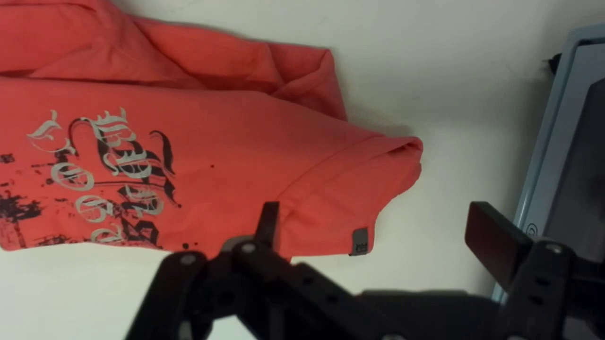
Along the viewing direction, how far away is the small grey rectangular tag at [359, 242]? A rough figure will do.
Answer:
26 centimeters
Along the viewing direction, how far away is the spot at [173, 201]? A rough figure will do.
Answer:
24 centimeters
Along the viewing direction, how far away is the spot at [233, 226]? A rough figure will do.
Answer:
25 centimeters
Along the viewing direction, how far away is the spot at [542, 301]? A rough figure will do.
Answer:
8 centimeters
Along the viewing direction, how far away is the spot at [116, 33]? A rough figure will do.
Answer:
23 centimeters
